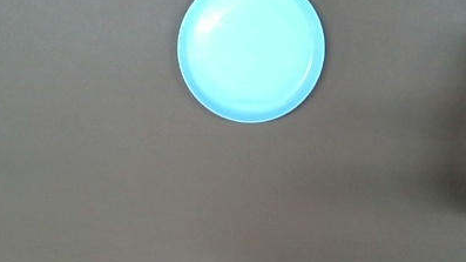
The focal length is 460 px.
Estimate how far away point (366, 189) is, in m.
0.615
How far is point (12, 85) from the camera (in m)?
0.616
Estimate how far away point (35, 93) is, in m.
0.616
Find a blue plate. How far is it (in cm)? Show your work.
Pixel: (252, 35)
Edge pixels: (177, 48), (324, 48)
Size in pixels = 324 − 177 = 147 px
Real size ≈ 18.6 cm
Depth = focal length × real size / size in pixels = 460 × 18.6 / 147 = 58.2 cm
